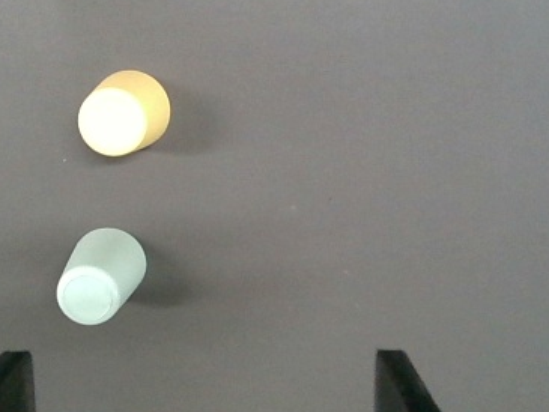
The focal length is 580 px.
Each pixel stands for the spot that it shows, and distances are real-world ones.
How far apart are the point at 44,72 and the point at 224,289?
0.28 meters

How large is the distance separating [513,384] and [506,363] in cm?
2.6

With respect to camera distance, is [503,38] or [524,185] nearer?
[503,38]

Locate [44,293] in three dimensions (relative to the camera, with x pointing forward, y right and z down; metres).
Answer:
(0.597, -0.240, 0.092)

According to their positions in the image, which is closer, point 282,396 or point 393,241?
point 393,241

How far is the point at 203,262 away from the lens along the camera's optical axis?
59.5 centimetres

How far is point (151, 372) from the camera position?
2.053ft

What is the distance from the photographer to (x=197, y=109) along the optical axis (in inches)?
21.78

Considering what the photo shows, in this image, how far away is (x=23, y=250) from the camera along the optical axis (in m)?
0.58

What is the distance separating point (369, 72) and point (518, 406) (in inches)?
15.47

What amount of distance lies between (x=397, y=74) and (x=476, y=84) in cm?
7.5

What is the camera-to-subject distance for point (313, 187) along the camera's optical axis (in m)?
0.58

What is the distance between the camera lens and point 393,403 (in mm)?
136

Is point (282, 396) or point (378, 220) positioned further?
point (282, 396)

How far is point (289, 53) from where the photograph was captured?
1.782 ft

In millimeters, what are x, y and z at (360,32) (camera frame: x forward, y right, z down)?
(541, 80, -163)

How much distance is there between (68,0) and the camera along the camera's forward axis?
0.52 meters

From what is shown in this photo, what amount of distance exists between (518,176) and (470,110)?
8.3cm

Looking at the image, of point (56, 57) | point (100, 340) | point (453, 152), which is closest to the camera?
point (56, 57)

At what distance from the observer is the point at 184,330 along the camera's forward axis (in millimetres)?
614

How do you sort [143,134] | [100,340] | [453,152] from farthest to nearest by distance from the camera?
[100,340] > [453,152] > [143,134]

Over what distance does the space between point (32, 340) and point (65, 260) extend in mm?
99

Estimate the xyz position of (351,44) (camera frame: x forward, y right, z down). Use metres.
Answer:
(0.544, 0.072, -0.152)
